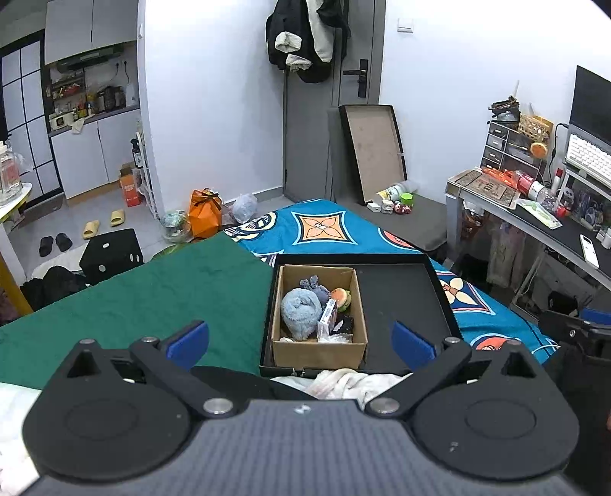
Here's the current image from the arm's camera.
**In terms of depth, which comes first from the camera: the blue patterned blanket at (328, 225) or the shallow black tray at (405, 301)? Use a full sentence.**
Of the blue patterned blanket at (328, 225) and the shallow black tray at (405, 301), nearest the camera position is the shallow black tray.

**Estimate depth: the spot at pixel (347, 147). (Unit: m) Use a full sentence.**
The spot at pixel (347, 147) is at a depth of 1.064 m.

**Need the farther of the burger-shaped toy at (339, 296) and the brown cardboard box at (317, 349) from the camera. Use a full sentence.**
Of the burger-shaped toy at (339, 296) and the brown cardboard box at (317, 349), the one with the larger depth is the burger-shaped toy.

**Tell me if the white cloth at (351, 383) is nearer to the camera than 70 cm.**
Yep.

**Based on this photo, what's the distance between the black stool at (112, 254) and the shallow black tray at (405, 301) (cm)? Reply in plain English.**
Straight-line distance, the black stool at (112, 254) to the shallow black tray at (405, 301): 125.0 cm.

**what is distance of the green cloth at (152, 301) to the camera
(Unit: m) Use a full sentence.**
The range from the camera to the green cloth at (152, 301) is 0.632 m.

